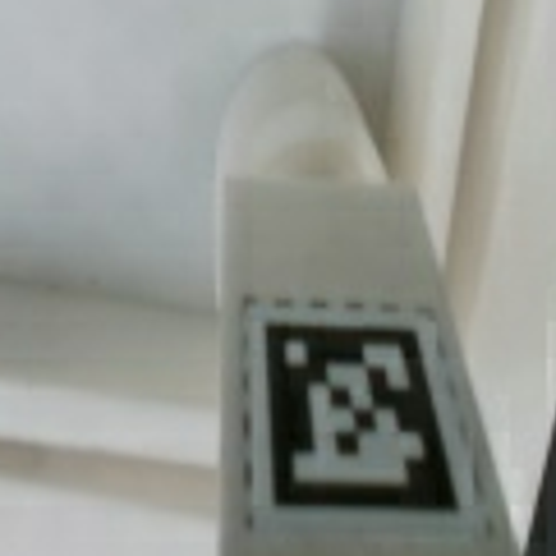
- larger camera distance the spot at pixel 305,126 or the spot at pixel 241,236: the spot at pixel 305,126
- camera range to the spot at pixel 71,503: 13.4 centimeters
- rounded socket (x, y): no rounded socket visible
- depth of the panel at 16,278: 14.7 centimeters
